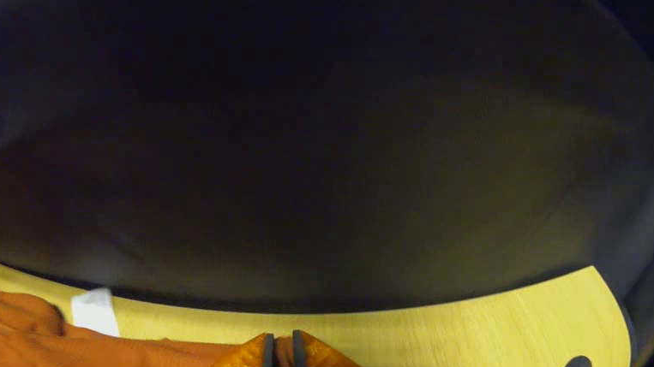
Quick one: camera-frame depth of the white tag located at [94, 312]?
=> I'd say 0.171 metres.
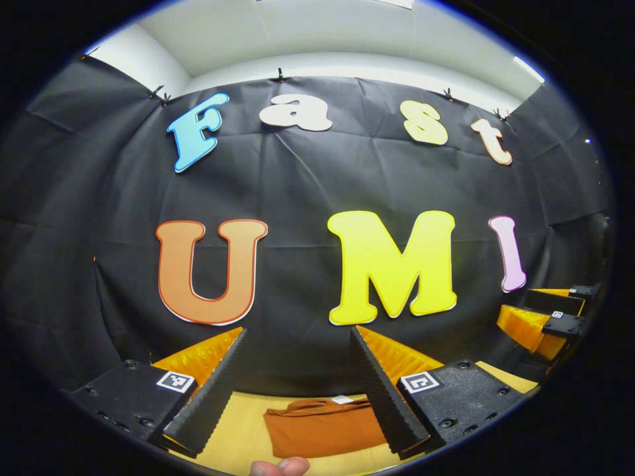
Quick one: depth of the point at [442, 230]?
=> I'd say 0.529 metres.
